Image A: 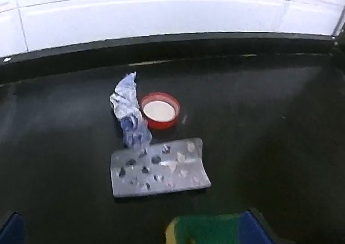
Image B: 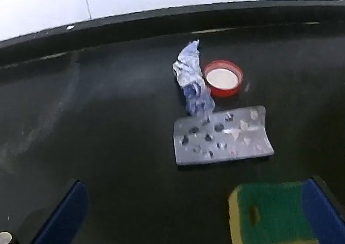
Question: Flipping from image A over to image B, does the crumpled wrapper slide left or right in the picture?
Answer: right

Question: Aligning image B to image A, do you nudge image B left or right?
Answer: left

